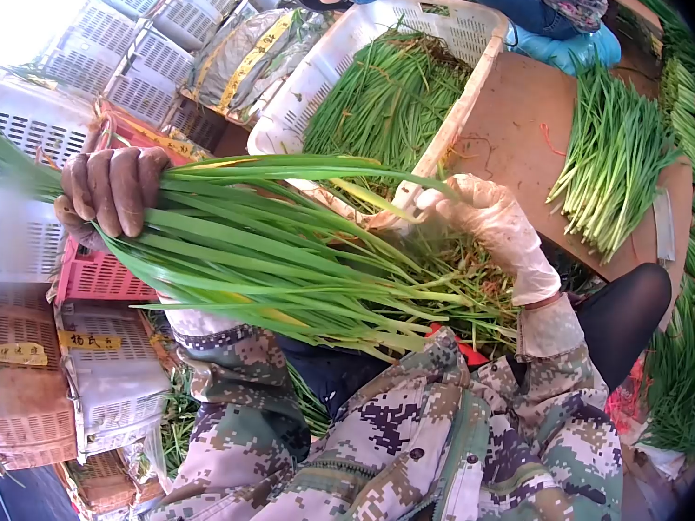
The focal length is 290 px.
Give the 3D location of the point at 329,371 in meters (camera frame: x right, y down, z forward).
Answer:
(-0.026, 0.173, 0.421)

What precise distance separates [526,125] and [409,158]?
0.986 feet

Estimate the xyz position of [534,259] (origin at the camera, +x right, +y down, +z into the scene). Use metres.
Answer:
(0.193, 0.000, 0.248)

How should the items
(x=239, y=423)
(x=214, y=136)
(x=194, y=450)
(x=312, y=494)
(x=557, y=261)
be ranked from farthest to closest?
(x=214, y=136) > (x=557, y=261) > (x=239, y=423) > (x=194, y=450) > (x=312, y=494)

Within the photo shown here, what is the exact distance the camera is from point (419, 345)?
0.31 m

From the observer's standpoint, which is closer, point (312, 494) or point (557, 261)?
point (312, 494)

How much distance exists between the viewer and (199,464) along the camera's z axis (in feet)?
0.60

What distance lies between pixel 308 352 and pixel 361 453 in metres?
0.21

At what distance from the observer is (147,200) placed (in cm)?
14.8

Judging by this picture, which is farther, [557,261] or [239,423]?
[557,261]

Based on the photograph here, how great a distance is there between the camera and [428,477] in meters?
0.19

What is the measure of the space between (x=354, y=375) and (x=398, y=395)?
11.9 centimetres

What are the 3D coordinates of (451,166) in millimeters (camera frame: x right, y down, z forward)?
(211, -184, 521)

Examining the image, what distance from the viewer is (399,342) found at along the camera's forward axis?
0.29 meters

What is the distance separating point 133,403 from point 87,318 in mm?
310

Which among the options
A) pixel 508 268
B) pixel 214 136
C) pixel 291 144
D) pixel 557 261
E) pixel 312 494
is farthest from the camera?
pixel 214 136

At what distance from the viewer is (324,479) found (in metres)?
0.19

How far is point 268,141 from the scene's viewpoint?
0.70 meters

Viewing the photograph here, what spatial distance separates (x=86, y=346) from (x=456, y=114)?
1042 millimetres

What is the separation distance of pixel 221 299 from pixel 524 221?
28.8 cm

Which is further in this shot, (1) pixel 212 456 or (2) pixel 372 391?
(2) pixel 372 391

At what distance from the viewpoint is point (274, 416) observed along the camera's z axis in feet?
0.95

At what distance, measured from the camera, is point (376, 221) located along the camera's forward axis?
0.49 m
